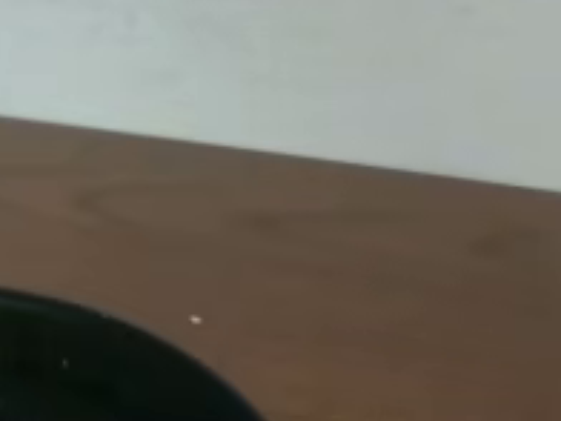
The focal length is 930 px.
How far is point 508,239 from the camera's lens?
53.6 cm

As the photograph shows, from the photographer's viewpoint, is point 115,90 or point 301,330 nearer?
point 301,330

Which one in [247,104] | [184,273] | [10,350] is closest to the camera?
[10,350]

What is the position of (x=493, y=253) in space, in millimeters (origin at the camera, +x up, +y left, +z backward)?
(-25, -121, -520)

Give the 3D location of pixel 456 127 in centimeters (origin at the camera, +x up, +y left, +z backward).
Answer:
(5.2, -11.3, -59.5)

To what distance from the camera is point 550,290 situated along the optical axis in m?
0.487

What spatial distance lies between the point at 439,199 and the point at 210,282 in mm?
176

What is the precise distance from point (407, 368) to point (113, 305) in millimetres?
146

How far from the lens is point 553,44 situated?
1.843 ft

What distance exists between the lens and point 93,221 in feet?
1.733

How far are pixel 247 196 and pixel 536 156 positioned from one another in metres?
0.187

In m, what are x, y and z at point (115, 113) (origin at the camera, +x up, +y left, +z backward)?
(0.065, 0.111, -0.645)

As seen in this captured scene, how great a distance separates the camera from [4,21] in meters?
0.635

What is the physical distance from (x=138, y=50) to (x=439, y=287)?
0.266m

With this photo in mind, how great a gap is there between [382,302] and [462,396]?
3.18 inches

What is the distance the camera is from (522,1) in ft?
1.822

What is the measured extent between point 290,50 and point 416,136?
3.83 inches

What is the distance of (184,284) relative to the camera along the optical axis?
475mm

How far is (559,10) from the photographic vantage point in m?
0.553

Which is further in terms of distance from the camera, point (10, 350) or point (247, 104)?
point (247, 104)

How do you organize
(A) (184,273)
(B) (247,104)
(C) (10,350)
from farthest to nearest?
(B) (247,104)
(A) (184,273)
(C) (10,350)

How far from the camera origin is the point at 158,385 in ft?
1.240
